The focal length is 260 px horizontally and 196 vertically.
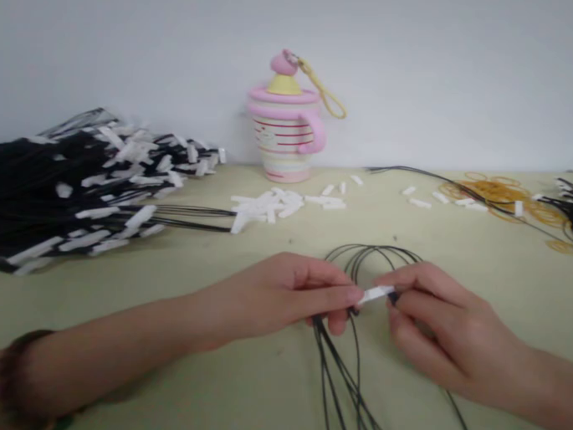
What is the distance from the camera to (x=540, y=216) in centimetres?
31.5

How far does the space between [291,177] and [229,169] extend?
0.120 meters

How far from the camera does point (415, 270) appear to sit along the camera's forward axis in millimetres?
179

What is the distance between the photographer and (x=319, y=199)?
371 millimetres

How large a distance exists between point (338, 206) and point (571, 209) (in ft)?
1.197

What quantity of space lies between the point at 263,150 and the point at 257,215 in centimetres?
12.6

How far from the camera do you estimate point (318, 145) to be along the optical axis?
31.6 centimetres

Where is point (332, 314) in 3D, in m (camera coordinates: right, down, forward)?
(0.034, 0.092, 0.197)

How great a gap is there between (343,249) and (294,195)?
0.449 feet

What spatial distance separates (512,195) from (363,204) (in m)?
0.265

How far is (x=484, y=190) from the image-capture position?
37.9 cm

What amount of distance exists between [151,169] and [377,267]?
13.50 inches

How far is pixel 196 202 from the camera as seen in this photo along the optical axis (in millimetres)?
372

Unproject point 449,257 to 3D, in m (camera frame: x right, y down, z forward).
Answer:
(0.177, 0.064, 0.268)

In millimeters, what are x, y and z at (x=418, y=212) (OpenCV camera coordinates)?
(180, -2, 338)

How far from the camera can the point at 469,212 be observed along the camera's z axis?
1.093ft

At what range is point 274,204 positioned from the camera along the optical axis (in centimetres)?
36.4

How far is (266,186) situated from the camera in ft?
1.329
